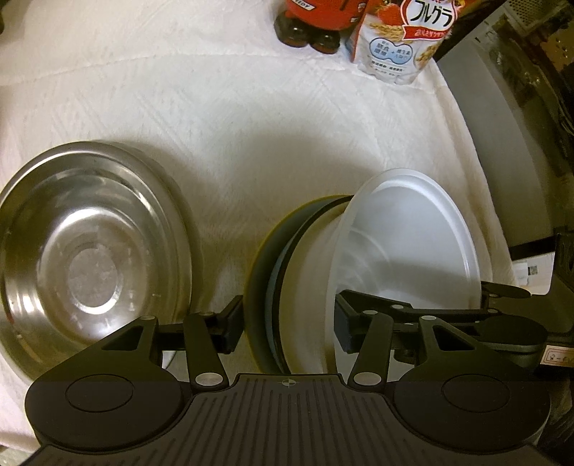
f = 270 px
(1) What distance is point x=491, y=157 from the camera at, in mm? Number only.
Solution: 289
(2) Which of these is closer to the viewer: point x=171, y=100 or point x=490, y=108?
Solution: point x=171, y=100
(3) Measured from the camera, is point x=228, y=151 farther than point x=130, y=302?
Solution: Yes
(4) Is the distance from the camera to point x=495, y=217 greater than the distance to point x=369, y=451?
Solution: Yes
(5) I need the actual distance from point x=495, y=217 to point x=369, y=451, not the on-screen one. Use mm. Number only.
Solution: 367
